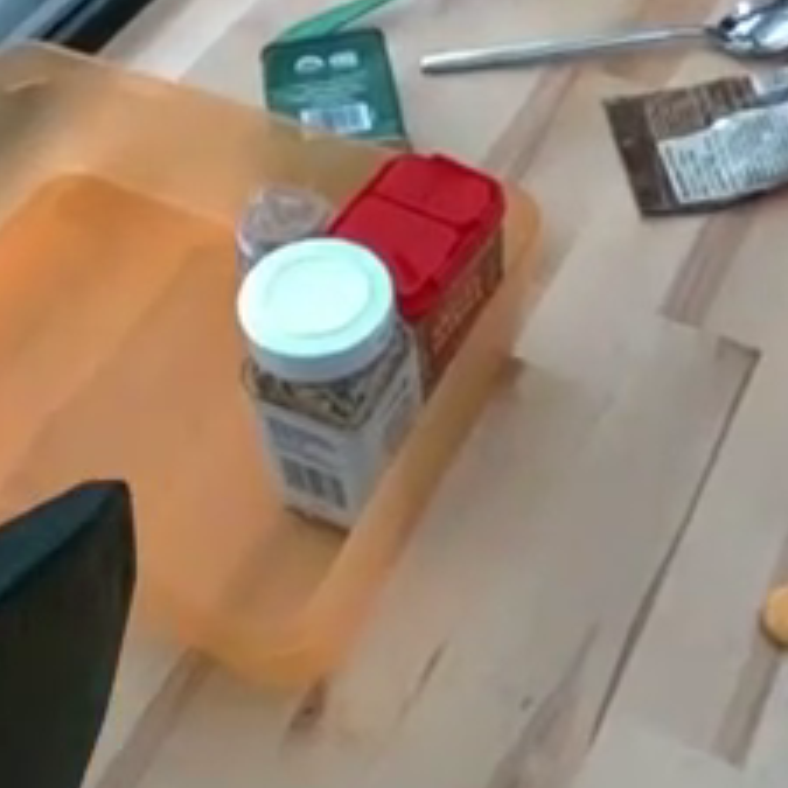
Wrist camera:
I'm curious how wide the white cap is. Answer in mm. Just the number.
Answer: 44
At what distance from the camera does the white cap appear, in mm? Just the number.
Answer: 329
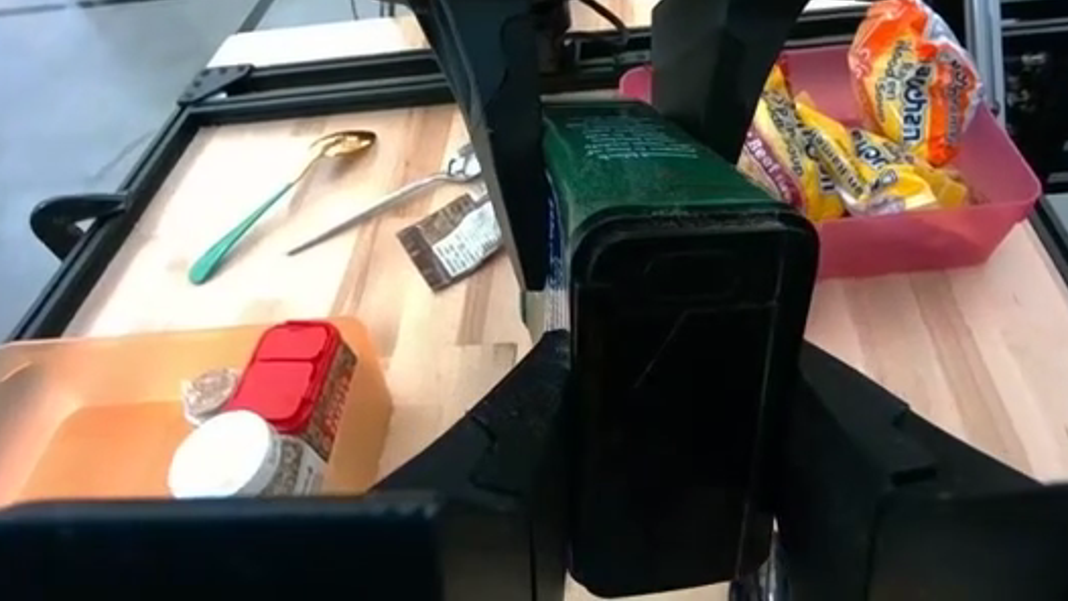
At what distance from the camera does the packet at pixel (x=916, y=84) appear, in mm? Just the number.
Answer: 449
